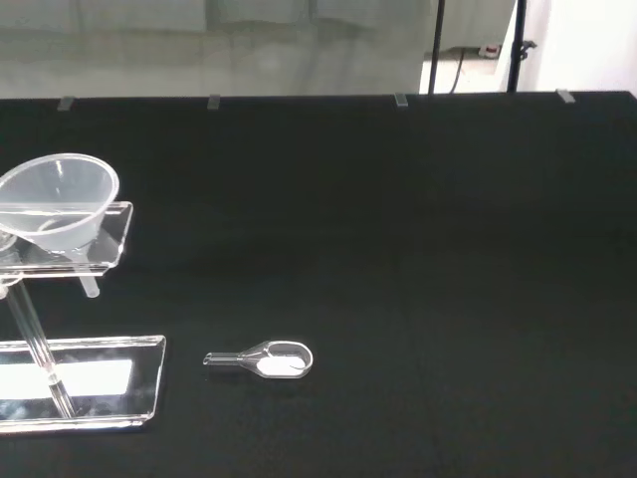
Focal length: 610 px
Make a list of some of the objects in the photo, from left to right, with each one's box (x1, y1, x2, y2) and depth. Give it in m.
1. clear acrylic funnel stand: [0, 153, 165, 433]; 0.473 m
2. translucent plastic funnel: [0, 153, 118, 253]; 0.479 m
3. clear plastic scoop: [203, 341, 314, 378]; 0.598 m
4. black metal pole: [507, 0, 527, 93]; 1.275 m

